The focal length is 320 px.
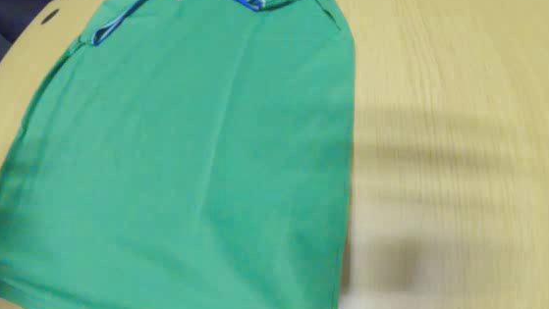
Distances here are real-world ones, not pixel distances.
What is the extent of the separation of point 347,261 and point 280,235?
0.044 m

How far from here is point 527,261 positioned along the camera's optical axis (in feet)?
0.462

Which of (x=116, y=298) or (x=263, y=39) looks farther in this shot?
(x=263, y=39)

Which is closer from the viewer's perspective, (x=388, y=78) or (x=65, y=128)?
(x=388, y=78)

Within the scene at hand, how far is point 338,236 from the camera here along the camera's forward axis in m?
0.176

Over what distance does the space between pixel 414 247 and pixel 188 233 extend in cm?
14.5

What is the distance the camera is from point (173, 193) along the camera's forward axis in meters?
0.215

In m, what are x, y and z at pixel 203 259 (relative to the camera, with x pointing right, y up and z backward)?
(-0.047, -0.074, -0.188)

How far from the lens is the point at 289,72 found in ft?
0.790

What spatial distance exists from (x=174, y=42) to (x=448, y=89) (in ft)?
0.842

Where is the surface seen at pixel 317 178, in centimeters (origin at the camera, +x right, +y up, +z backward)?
(2.7, -1.7, -19.6)

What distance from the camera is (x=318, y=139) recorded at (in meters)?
0.209

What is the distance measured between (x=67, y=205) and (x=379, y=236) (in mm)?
261

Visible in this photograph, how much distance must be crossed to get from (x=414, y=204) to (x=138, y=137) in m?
0.216

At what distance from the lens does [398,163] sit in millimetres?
191

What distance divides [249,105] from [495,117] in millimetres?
182

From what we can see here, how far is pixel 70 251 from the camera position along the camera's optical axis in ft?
0.718

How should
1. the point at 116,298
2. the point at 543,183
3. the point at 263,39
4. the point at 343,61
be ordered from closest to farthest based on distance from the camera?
1. the point at 543,183
2. the point at 116,298
3. the point at 343,61
4. the point at 263,39

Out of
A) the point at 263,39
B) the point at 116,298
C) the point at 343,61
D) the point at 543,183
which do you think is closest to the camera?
the point at 543,183

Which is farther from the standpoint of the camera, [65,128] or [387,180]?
[65,128]

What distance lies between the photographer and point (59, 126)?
290mm

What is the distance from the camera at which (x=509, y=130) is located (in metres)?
0.182

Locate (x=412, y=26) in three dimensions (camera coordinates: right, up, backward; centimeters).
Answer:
(11.7, 13.6, -24.3)
